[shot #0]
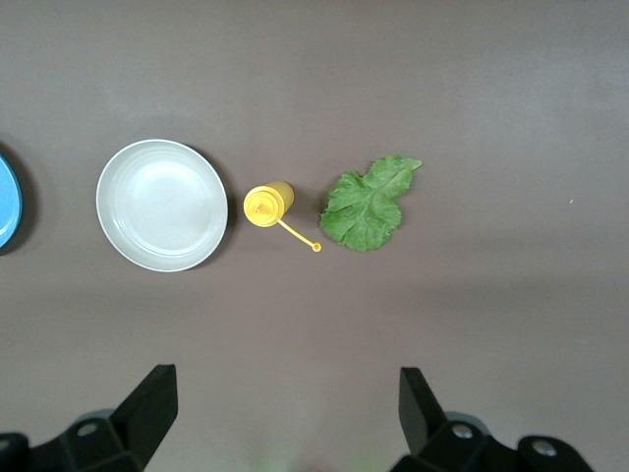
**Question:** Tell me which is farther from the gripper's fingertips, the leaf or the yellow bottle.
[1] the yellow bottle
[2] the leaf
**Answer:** 2

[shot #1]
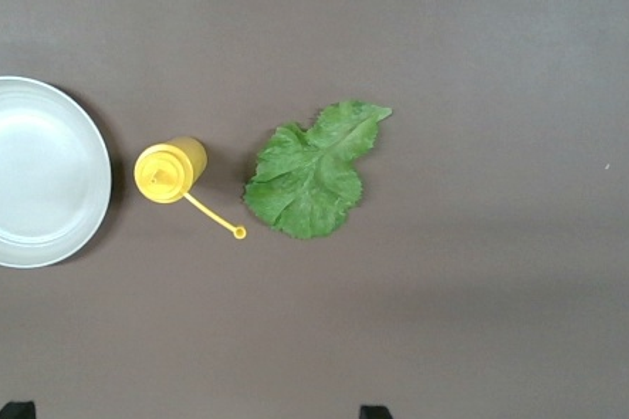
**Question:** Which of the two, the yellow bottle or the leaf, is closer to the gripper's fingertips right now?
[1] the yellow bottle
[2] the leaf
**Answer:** 1

